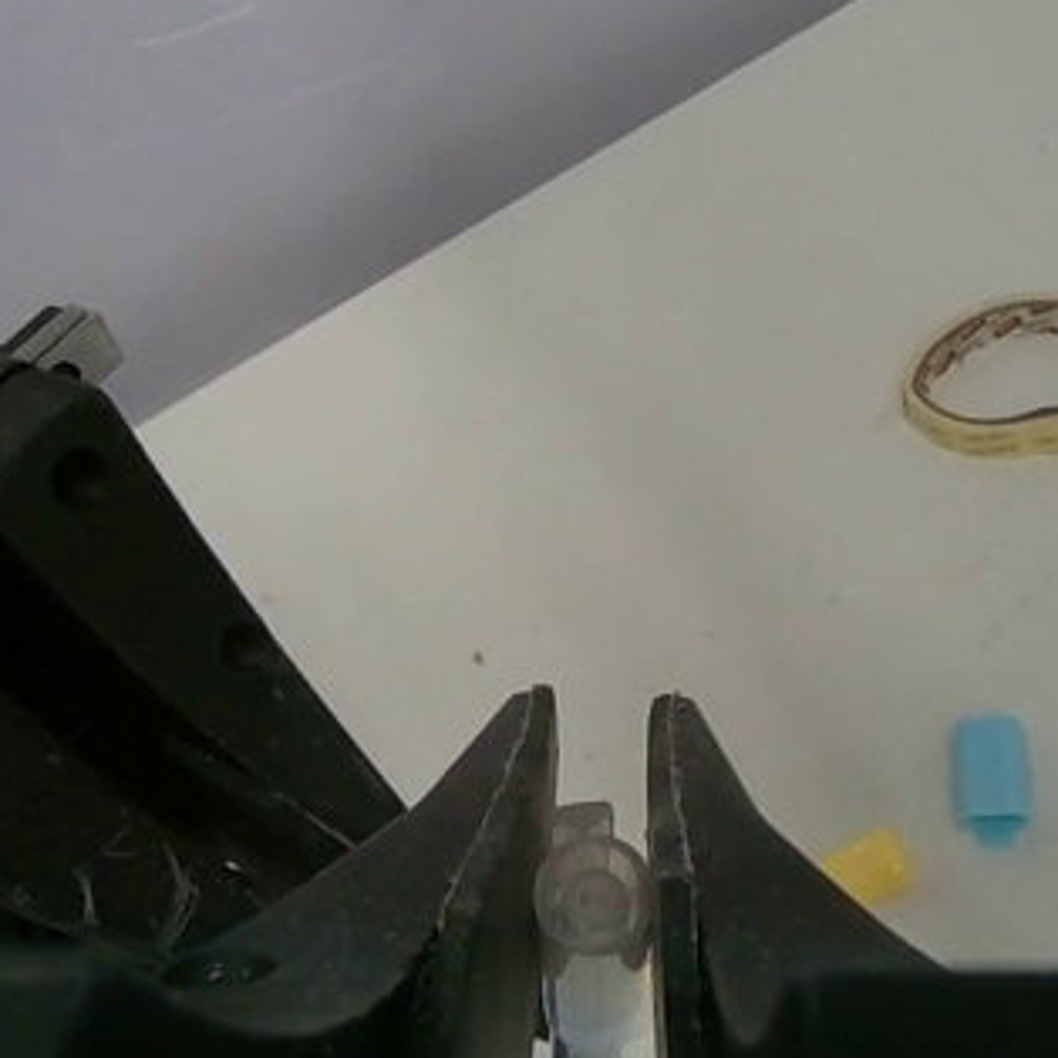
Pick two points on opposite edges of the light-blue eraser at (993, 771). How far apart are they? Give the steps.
True size ≈ 4.5 cm
Endpoints: (993, 716), (993, 840)
Apparent size = 840 − 716 = 124 px
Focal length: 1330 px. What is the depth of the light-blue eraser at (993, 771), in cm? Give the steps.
Distance from the camera = focal length × true size ÷ apparent size = 1330 × 4.5 ÷ 124 = 48.3 cm
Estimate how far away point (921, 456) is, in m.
0.567
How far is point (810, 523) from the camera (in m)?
0.564
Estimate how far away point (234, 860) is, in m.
0.176
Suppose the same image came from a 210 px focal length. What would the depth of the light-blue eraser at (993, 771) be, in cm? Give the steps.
Distance from the camera = focal length × true size ÷ apparent size = 210 × 4.5 ÷ 124 = 7.6 cm
